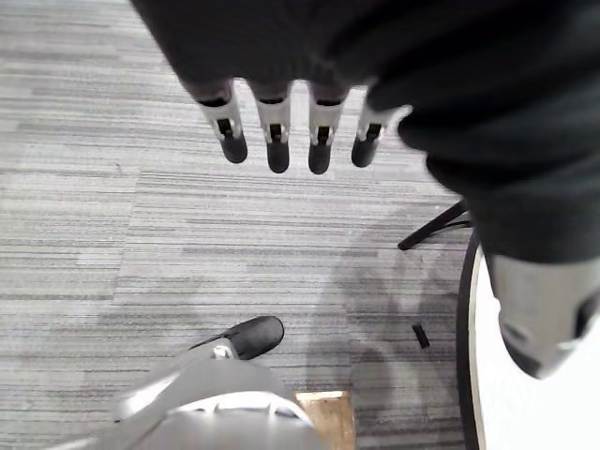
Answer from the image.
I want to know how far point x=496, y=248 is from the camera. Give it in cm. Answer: It's 9.3cm away.
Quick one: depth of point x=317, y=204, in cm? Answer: Approximately 64.4cm.
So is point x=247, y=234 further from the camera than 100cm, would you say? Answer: No
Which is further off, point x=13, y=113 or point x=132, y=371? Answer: It would be point x=13, y=113.
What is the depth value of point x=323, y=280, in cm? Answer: Estimated at 59.2cm.
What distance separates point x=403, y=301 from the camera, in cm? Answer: About 59.8cm from the camera.
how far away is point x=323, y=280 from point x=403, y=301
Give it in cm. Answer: Around 17.4cm.
